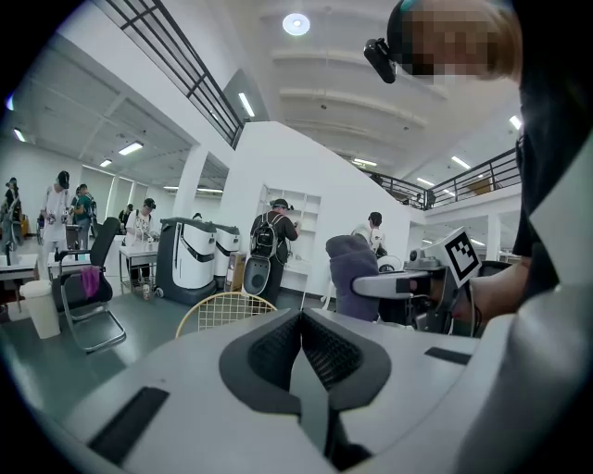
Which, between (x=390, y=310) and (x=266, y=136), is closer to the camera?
(x=390, y=310)

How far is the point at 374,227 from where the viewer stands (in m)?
1.914

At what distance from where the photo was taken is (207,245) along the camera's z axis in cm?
161.7

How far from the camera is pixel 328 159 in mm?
2496

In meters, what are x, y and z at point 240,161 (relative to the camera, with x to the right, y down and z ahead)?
(-1.246, -1.687, 2.685)

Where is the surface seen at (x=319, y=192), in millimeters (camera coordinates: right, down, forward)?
(385, -855, 2448)

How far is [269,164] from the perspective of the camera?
2579 mm

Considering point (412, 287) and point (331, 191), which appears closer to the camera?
point (412, 287)

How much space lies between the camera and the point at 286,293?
252.7 cm

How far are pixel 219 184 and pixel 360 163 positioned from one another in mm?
6016

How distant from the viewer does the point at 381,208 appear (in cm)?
237.1

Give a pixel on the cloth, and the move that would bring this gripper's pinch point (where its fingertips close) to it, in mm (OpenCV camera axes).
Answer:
(353,275), offset (72, -1, 81)

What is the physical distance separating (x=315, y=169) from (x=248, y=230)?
5.588ft

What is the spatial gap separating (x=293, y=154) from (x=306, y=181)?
69.2cm

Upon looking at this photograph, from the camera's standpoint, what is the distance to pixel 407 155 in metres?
4.464

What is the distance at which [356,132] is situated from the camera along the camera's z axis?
15.109ft

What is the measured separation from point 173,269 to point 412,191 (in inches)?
238.58
